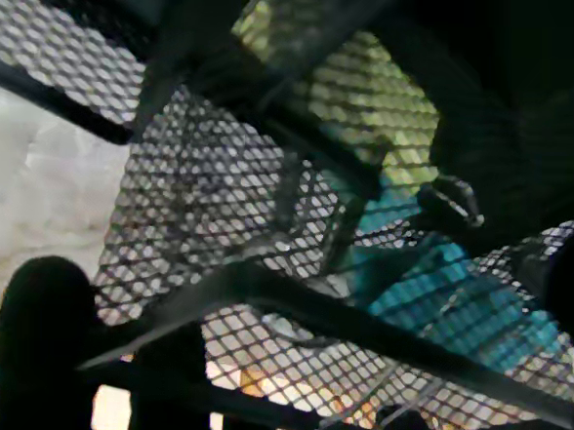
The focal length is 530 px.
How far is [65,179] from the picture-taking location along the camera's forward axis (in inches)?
8.17

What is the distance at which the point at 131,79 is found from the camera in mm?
160

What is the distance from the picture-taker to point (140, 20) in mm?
147

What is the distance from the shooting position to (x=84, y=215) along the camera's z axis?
0.227 metres

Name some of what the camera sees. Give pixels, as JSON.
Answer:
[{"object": "tray", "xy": [186, 185]}, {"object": "wire binder clip", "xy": [450, 199]}]

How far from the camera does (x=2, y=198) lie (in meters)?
0.219
